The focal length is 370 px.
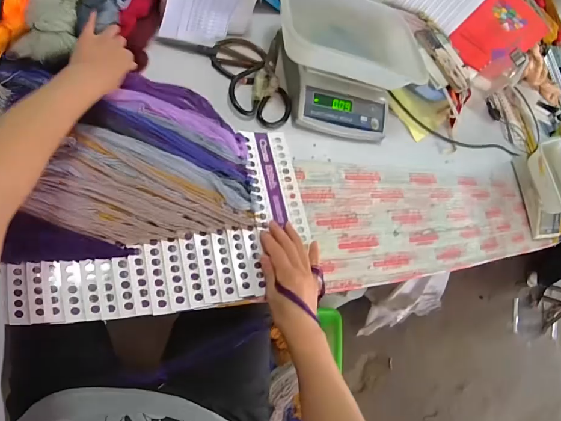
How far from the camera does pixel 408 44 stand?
0.668 metres

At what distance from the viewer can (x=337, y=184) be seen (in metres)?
0.610

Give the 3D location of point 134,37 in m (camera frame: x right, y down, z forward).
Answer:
(-0.222, -0.279, 0.507)

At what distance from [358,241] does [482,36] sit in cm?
73.4

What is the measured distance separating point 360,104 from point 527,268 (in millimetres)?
2172

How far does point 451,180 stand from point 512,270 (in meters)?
1.702

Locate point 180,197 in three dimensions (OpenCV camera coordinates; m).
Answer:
(-0.127, -0.017, 0.460)

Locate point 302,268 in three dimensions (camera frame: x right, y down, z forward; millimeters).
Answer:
(30, 76, 485)

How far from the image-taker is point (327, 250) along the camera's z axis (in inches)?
22.36

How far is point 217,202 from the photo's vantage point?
485mm

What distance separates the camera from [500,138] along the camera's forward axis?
96.0 cm

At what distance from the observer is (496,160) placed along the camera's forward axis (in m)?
0.897

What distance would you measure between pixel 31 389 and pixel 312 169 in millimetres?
567

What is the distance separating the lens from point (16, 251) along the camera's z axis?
0.369 metres

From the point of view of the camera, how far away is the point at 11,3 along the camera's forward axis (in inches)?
12.88

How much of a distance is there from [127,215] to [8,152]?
0.179 m

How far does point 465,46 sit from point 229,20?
26.77 inches

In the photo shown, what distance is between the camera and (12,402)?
0.408 meters
